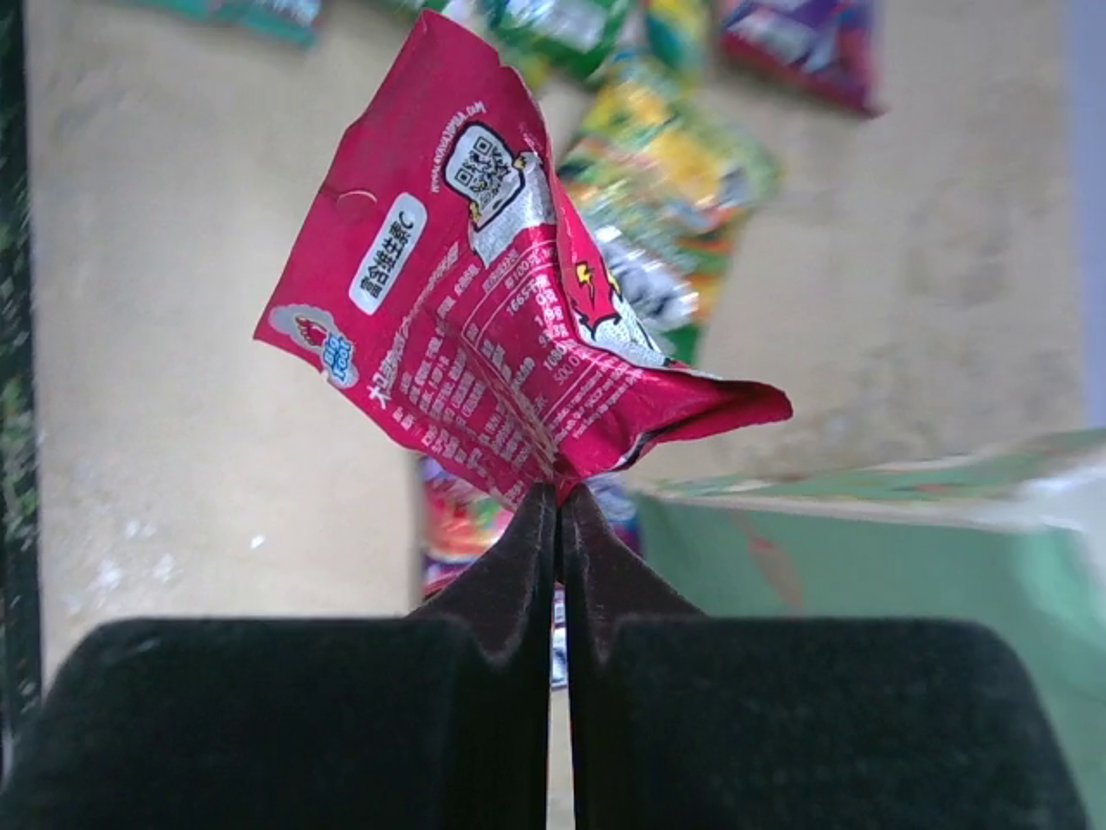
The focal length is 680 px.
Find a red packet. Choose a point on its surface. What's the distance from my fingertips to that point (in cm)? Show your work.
Where the fingertips would meet: at (559, 496), depth ≈ 15.0 cm
Red packet: at (446, 289), depth ≈ 13.8 cm
Ahead = object depth - fingertip depth = 13.8 - 15.0 = -1.2 cm
Right of the fingertips ≈ -2.3 cm
Down from the fingertips ≈ -4.3 cm
Distance = sqrt(ahead^2 + right^2 + down^2) = sqrt((-1.2)^2 + (-2.3)^2 + (-4.3)^2) = 5.0 cm
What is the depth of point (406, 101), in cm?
13.0
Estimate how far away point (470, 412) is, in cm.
14.8
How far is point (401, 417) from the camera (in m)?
0.157
